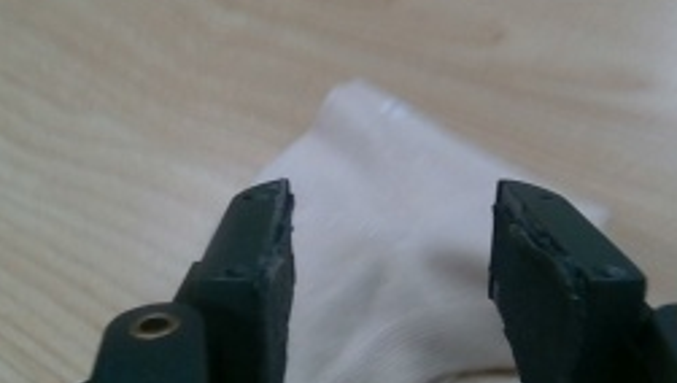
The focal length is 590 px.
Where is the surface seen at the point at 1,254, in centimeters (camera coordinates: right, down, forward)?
(-10.2, 1.9, 17.7)

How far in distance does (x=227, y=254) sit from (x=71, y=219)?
12.2 centimetres

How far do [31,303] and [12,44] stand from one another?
0.114 meters

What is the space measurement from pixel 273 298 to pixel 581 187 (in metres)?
0.119

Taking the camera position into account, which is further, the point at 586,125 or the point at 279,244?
the point at 586,125

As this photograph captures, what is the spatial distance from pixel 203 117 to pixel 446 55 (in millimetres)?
84

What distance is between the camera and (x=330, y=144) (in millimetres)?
185

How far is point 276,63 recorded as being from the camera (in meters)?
0.206

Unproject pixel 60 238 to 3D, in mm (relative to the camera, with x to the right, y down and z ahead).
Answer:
(-84, 14, 178)

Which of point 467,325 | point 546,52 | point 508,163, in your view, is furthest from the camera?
point 546,52

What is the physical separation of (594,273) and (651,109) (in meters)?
0.129

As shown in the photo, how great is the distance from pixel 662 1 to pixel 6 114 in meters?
0.232

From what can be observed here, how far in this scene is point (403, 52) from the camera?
20.1 cm

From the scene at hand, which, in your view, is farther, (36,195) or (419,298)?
(36,195)

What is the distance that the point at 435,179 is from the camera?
173 mm

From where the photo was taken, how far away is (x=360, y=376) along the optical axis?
146mm

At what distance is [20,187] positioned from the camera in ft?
0.624

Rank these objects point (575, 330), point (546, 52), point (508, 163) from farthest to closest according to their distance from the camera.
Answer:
point (546, 52) > point (508, 163) > point (575, 330)

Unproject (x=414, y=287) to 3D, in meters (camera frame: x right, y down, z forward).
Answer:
(0.020, 0.026, 0.156)

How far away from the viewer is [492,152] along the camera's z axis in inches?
6.92

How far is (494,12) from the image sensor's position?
0.677 feet

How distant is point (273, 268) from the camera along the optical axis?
0.079m

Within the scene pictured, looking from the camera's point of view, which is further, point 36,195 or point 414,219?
point 36,195
